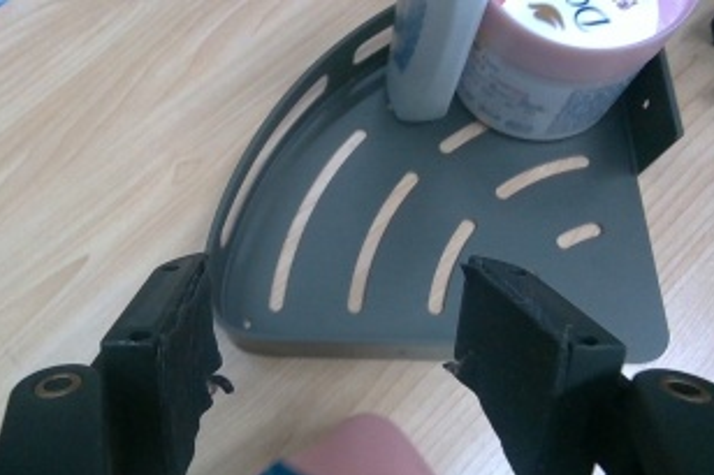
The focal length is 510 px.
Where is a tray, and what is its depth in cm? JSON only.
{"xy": [369, 198], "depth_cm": 27.6}
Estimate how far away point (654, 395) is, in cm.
6.7
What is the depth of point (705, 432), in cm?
6.1
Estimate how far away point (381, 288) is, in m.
0.26
